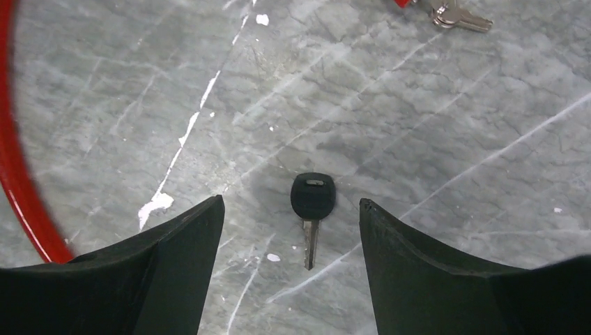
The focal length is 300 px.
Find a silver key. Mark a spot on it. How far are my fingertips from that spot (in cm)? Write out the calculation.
Where the fingertips would meet: at (289, 204), depth ≈ 14.9 cm
Silver key: at (311, 225), depth ≈ 18.8 cm
Forward = object depth - fingertip depth = 18.8 - 14.9 = 3.9 cm
Right of the fingertips ≈ 1.2 cm
Down from the fingertips ≈ 1.8 cm
Straight-line distance = √(forward² + right² + down²) = √(3.9² + 1.2² + 1.8²) = 4.5 cm
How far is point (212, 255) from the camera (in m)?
0.132
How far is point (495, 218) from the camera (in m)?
0.179
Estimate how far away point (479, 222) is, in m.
0.180
